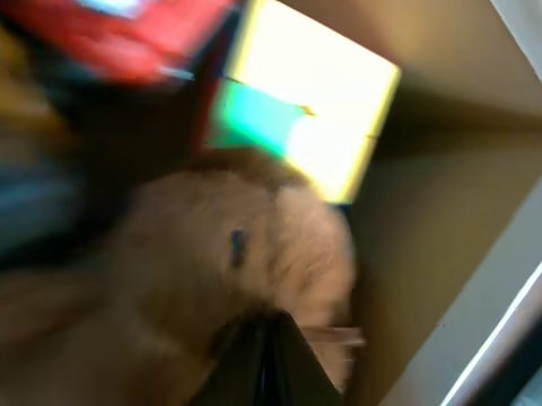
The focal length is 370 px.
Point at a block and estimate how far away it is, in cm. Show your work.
Position in the image: (318, 124)
Edge pixels: (275, 155), (336, 33)
Span in the image = sqrt((336 - 275)^2 + (155 - 33)^2) = 136 px
Real span ≈ 4.3 cm
Distance from the camera = focal length * real span / span in the image = 370 * 4.3 / 136 = 11.7 cm
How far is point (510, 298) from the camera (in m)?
0.093
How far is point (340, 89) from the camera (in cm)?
12.0
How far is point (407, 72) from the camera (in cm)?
13.1
